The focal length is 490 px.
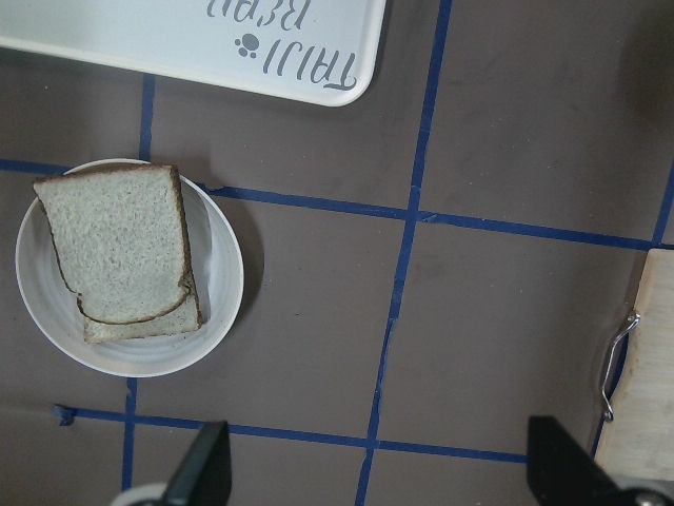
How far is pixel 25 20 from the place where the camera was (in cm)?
40.5

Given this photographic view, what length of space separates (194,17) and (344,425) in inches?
15.78

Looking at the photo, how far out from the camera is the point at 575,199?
451mm

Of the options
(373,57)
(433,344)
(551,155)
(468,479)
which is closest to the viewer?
(373,57)

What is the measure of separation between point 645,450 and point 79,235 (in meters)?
0.57

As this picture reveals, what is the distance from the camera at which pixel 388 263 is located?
1.508ft

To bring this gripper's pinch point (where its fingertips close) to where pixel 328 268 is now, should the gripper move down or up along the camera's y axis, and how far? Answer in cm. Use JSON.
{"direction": "up", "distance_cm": 4.3}

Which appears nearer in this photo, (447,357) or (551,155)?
(551,155)

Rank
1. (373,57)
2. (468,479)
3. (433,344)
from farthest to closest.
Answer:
(468,479) > (433,344) > (373,57)

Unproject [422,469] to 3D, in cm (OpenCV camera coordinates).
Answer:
(8.7, 22.4, 50.8)

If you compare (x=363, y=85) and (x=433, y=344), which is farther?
(x=433, y=344)

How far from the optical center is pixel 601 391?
1.605 feet

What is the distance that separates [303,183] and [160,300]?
0.16 meters

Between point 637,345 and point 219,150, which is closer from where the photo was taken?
point 219,150

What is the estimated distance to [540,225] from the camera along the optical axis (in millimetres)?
455

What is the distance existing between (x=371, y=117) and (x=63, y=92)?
26.7 centimetres

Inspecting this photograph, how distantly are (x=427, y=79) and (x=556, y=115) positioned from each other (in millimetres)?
120

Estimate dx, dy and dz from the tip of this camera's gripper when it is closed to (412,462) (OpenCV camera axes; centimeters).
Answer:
(6.4, 15.8, 34.5)

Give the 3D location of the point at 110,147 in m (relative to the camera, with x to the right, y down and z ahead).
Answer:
(-0.203, -0.094, 0.433)

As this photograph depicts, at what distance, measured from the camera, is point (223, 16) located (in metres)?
0.41

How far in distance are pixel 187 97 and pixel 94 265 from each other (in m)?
0.16

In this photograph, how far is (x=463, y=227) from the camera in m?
0.45

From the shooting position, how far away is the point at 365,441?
0.50 metres

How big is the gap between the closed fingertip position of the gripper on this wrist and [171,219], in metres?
0.30

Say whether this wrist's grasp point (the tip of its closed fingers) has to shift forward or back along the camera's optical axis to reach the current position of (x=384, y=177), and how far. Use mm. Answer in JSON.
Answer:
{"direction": "forward", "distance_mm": 282}

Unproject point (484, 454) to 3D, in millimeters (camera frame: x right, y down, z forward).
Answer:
(151, 208, 506)

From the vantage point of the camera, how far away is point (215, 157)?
1.432 feet
